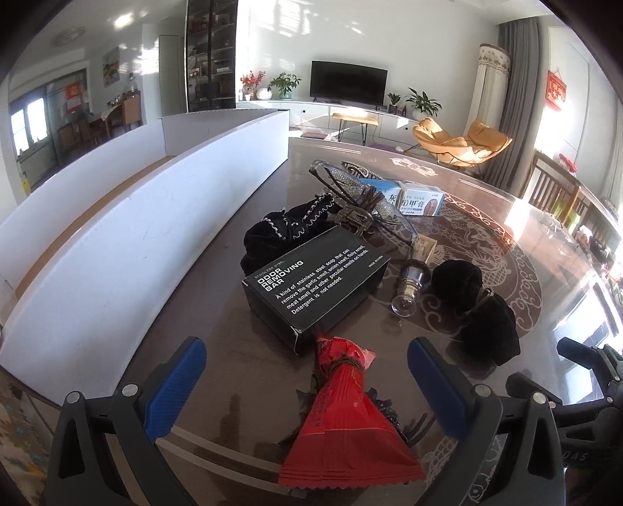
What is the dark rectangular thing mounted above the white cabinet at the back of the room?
A television

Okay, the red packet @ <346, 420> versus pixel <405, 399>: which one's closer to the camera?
Looks like the red packet @ <346, 420>.

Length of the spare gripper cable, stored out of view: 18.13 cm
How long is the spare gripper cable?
18.13 cm

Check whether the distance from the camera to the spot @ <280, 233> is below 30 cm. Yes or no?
yes

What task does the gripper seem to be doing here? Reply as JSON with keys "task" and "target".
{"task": "picking up or sorting small items on a table", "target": "probably the red packet between the fingers"}

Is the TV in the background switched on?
No, its screen is dark.

